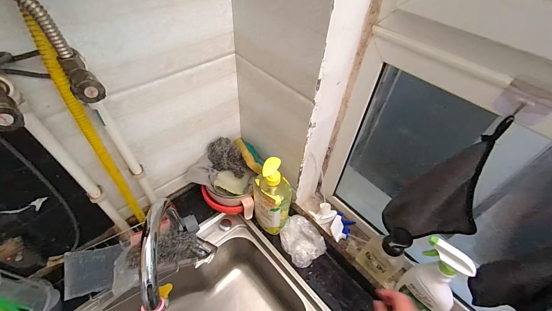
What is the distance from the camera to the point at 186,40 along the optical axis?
0.504m

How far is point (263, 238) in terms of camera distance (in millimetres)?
706

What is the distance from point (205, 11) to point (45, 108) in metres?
0.323

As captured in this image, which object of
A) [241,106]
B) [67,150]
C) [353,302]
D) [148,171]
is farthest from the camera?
[353,302]

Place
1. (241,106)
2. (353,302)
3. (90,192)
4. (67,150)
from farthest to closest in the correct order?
(353,302), (241,106), (90,192), (67,150)

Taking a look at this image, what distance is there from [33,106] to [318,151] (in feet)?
1.819

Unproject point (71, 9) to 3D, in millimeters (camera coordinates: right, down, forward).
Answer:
(-289, -207, 357)

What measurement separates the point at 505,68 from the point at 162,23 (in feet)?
1.767

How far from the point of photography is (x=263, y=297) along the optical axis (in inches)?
29.90

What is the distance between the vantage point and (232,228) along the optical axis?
72.3 centimetres

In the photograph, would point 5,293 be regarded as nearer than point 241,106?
Yes

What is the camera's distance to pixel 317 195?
814 mm

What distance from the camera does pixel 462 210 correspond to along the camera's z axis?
1.490 ft

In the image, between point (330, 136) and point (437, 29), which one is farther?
point (330, 136)

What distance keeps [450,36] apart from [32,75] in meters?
0.613

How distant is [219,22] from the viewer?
0.525m

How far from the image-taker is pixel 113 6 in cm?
39.5

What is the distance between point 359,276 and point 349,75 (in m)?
0.484

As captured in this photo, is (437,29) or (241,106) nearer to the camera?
(437,29)

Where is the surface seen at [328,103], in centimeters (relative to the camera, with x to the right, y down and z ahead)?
(10.9, -10.7, 52.3)

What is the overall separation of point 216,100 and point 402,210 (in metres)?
0.510

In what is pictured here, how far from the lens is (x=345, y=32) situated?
41.0 centimetres

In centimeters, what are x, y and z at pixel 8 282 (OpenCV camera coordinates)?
(-49.9, 23.7, 47.1)
